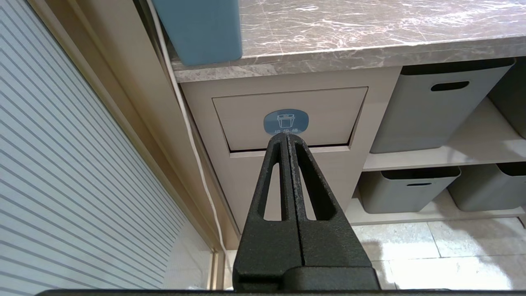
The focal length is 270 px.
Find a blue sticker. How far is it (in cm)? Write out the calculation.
Pixel: (285, 119)
Endpoints: (263, 123), (308, 120)
Apparent size = sqrt((308 - 263)^2 + (123 - 120)^2) = 45 px
True size ≈ 10.0 cm
Distance = focal length * true size / apparent size = 270 * 10.0 / 45 = 60.0 cm
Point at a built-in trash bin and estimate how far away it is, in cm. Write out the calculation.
Pixel: (397, 191)
Endpoints: (360, 193), (444, 188)
Apparent size = sqrt((444 - 360)^2 + (193 - 188)^2) = 84 px
True size ≈ 29.8 cm
Distance = focal length * true size / apparent size = 270 * 29.8 / 84 = 95.8 cm
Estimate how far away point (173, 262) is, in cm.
63.7
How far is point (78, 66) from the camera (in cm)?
34.1
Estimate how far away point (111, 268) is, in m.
0.42
